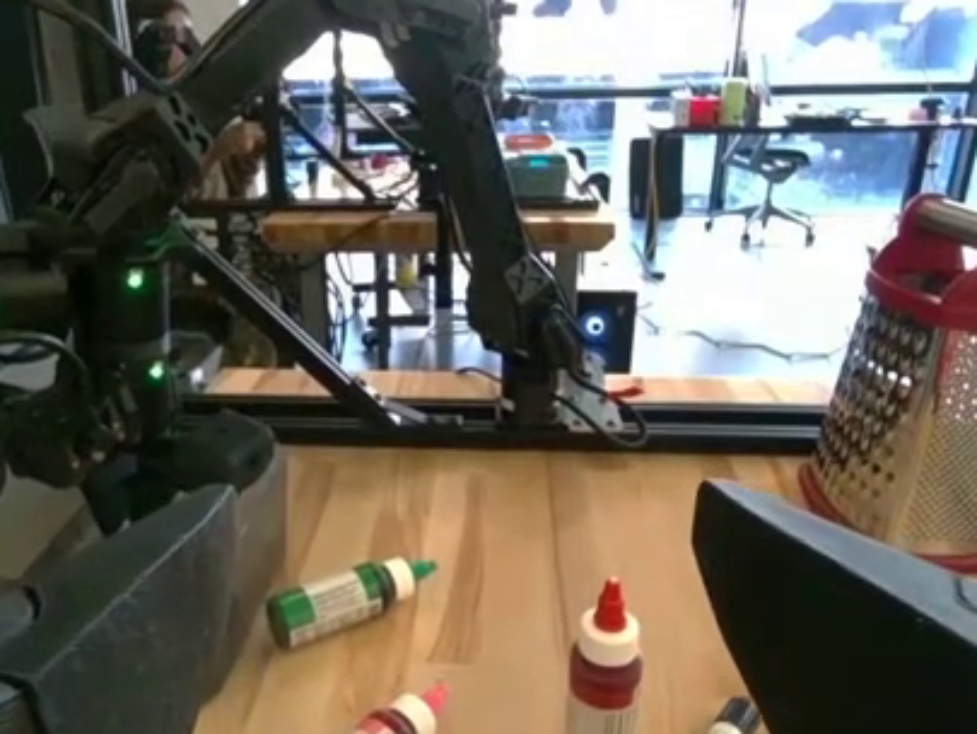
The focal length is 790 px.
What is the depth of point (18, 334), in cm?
42.6
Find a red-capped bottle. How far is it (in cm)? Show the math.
Pixel: (604, 657)
Edges: (571, 683), (638, 688)
Span in the image = sqrt((638 - 571)^2 + (688 - 683)^2) = 67 px
True span ≈ 3.1 cm
Depth = focal length * true span / span in the image = 790 * 3.1 / 67 = 36.6 cm
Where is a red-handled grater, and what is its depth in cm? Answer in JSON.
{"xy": [910, 476], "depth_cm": 54.2}
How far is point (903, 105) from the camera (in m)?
3.703
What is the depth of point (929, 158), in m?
3.769
